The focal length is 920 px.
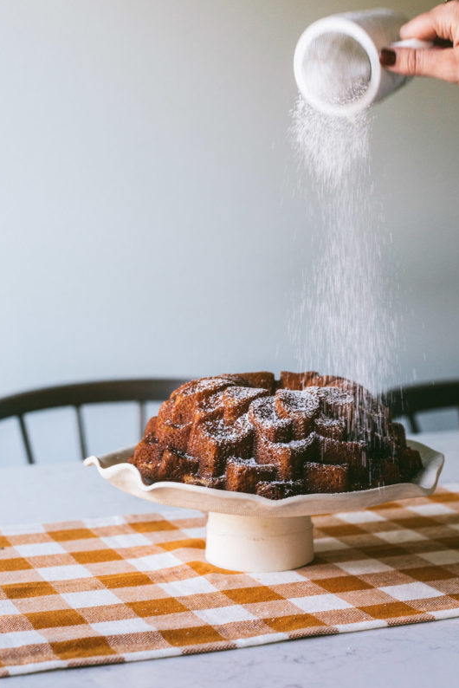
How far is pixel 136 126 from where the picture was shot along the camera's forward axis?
2.62 meters

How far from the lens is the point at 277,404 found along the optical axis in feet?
3.54

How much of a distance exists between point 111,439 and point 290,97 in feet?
3.77

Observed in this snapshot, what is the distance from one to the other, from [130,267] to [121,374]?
0.31 metres

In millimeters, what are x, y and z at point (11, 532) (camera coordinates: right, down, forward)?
(-296, 256, 1240)

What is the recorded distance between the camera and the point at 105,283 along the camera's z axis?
8.64ft

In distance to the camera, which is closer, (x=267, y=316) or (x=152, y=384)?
(x=152, y=384)

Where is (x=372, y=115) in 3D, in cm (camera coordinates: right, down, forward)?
(44, -71, 287)

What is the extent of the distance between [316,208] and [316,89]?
1.69m

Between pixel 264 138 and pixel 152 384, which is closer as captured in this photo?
pixel 152 384

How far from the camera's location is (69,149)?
2565mm

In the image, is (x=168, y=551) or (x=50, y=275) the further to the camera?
(x=50, y=275)

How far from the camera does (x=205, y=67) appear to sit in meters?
2.66

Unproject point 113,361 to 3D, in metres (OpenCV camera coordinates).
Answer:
(-0.34, 0.05, 2.67)

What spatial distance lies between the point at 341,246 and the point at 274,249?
394mm

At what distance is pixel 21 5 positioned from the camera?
2.47m

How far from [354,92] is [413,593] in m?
0.61

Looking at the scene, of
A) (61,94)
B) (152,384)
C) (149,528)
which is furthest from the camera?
(61,94)

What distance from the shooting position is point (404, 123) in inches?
114

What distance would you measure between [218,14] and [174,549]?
6.26 ft

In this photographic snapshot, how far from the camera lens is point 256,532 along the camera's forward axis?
1069mm

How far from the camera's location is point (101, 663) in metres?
0.86

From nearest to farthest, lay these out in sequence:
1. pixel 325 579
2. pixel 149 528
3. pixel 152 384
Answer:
pixel 325 579
pixel 149 528
pixel 152 384
